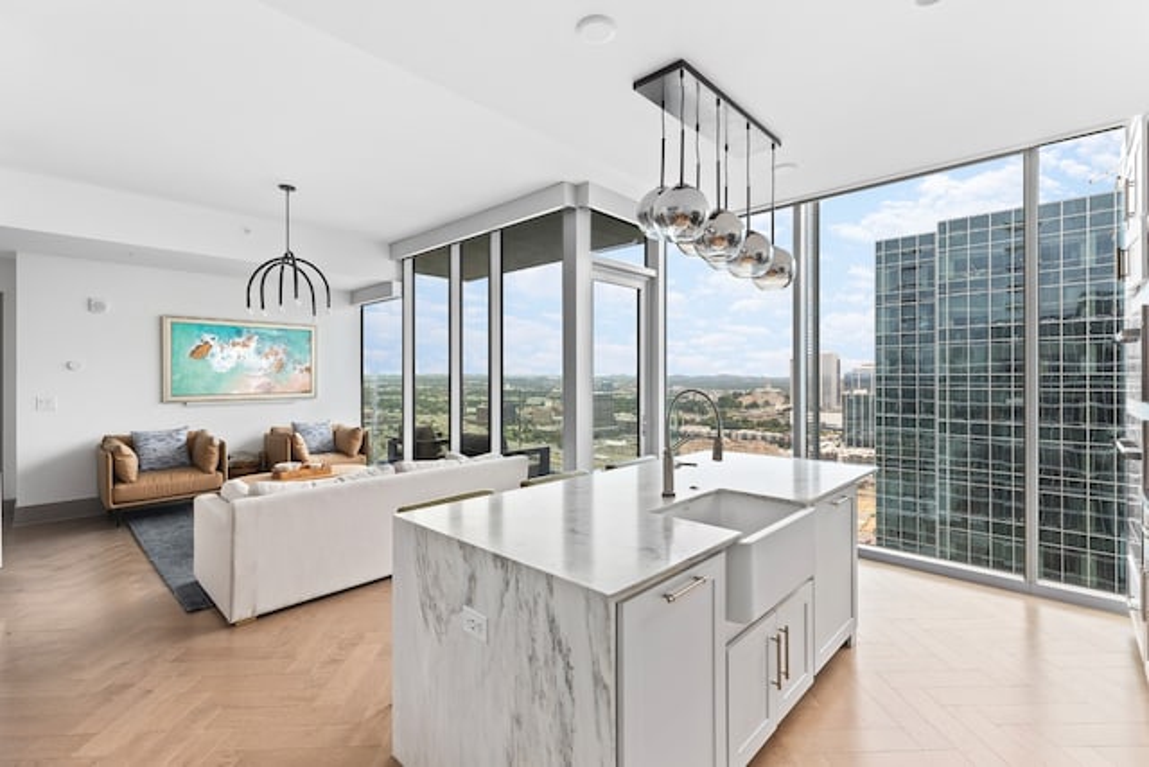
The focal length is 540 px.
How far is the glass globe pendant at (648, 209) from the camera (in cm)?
227.1
